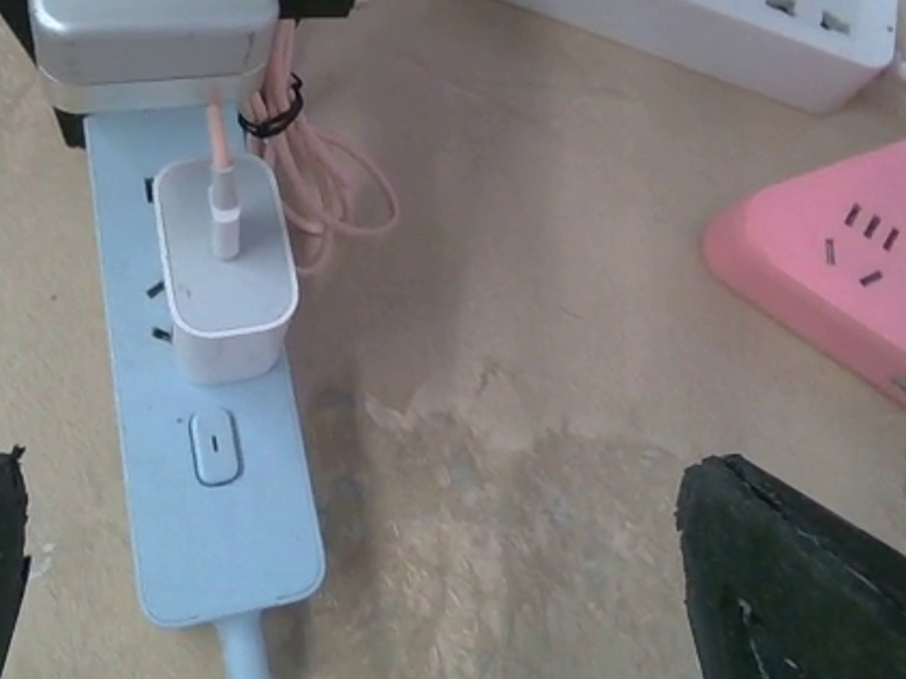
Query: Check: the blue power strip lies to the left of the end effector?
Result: yep
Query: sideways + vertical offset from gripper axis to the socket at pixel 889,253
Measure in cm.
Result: Aligning the claw with the socket at pixel 889,253 in the gripper frame takes 15.7 cm to the right and 4.5 cm down.
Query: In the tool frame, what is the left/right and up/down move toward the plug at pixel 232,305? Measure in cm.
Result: The in-plane displacement from the gripper axis to the plug at pixel 232,305 amounts to 2.5 cm to the left and 2.2 cm down.
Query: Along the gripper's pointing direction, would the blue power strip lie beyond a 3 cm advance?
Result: yep
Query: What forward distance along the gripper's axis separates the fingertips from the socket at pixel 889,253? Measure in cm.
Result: Approx. 14.5 cm.
